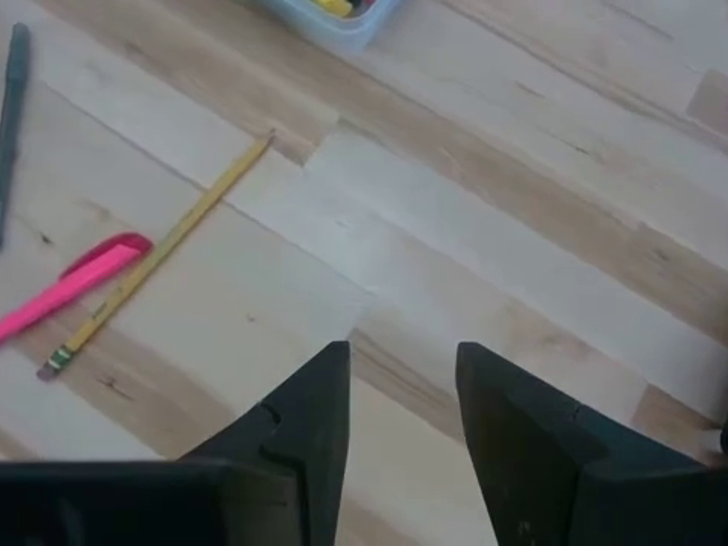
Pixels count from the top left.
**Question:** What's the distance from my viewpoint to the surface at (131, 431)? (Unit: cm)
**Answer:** ~25.8 cm

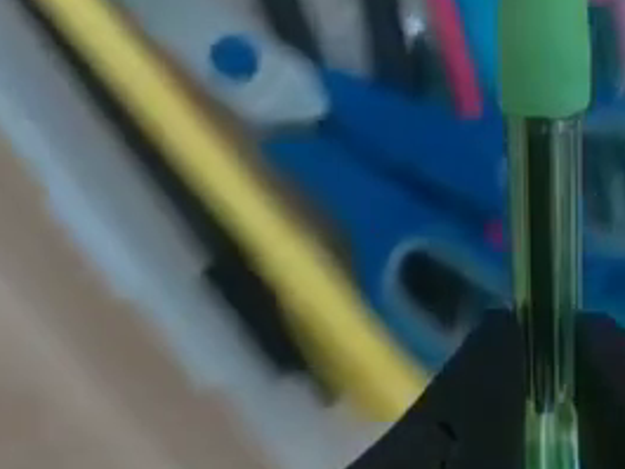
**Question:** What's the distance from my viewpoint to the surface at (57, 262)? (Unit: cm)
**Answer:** ~19.3 cm

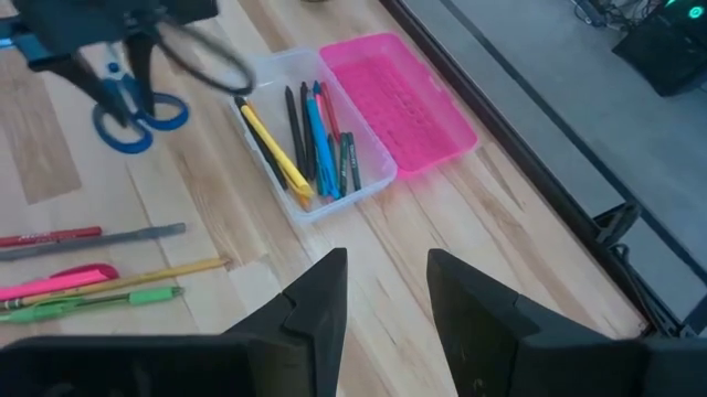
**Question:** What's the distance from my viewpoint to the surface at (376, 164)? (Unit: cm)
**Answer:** ~43.3 cm

